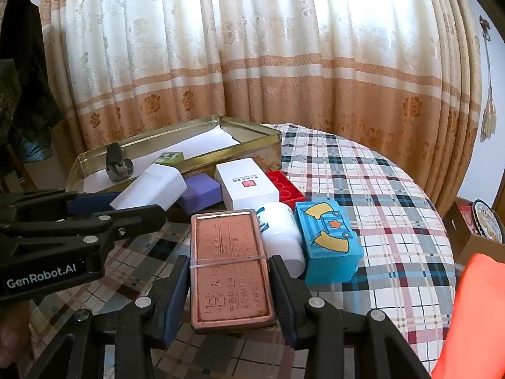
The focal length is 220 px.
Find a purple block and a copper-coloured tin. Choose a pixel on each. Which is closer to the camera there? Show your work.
Purple block: pixel (199, 192), depth ≈ 19.7 cm
Copper-coloured tin: pixel (232, 269), depth ≈ 11.0 cm
Depths: 11.0 < 19.7
Closer: copper-coloured tin
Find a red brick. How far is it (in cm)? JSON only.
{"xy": [285, 186], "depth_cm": 21.4}
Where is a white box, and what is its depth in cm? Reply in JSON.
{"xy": [246, 188], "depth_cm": 18.0}
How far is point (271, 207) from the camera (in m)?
0.164
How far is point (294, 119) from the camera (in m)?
0.587
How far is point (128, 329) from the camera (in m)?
0.060
